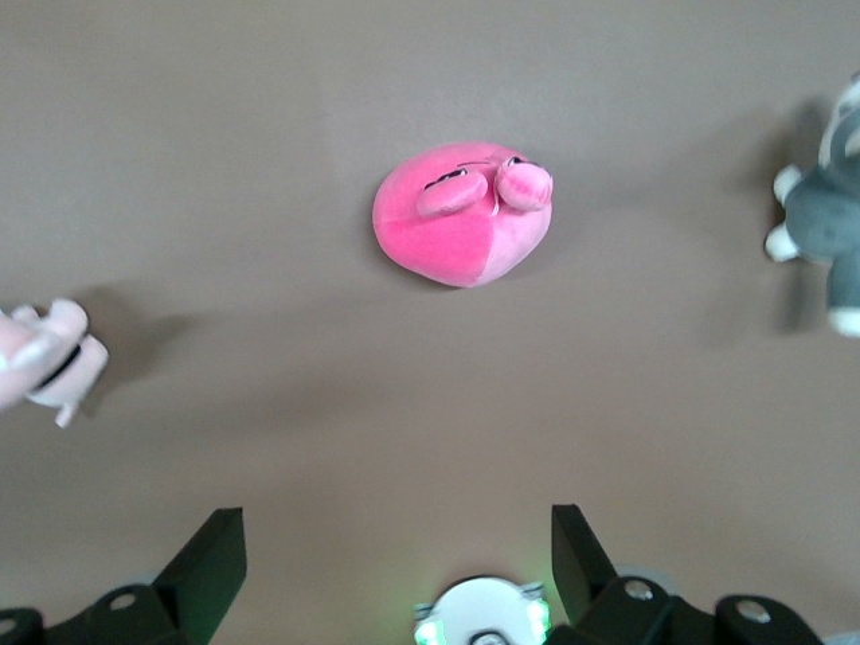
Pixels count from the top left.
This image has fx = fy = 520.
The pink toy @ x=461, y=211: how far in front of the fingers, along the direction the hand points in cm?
roughly 36.2cm
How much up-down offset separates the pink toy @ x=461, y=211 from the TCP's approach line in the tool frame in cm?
up by 12.9cm
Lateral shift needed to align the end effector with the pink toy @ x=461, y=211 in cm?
right by 4.2cm
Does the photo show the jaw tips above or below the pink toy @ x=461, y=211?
below
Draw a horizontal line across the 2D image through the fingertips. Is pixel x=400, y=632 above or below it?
below
